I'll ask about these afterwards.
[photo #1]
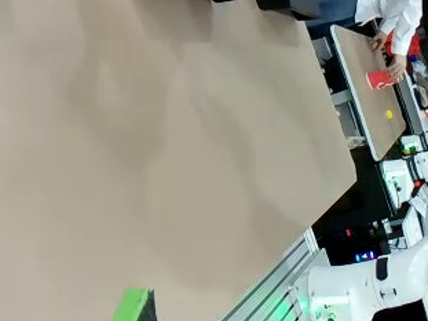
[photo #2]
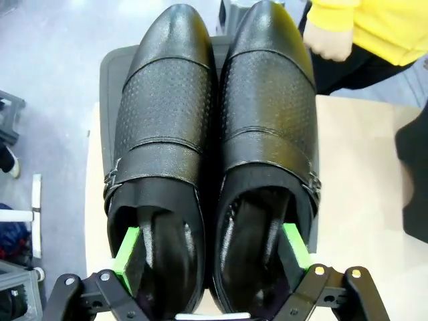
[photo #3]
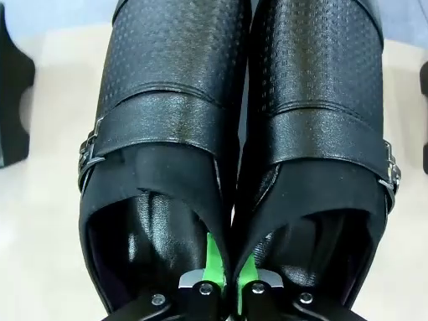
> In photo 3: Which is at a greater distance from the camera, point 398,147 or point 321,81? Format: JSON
{"result": "point 398,147"}
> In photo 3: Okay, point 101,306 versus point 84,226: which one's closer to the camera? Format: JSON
{"result": "point 84,226"}
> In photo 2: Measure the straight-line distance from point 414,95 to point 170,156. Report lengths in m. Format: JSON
{"result_m": 1.762}
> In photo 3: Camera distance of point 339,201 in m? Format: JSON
{"result_m": 0.096}
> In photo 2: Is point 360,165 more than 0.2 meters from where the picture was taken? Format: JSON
{"result": true}
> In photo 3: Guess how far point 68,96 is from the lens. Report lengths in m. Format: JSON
{"result_m": 0.431}
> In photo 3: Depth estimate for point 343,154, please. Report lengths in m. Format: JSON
{"result_m": 0.100}
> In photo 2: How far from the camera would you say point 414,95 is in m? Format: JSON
{"result_m": 1.162}
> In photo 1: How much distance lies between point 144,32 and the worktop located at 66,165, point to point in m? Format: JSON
{"result_m": 0.223}
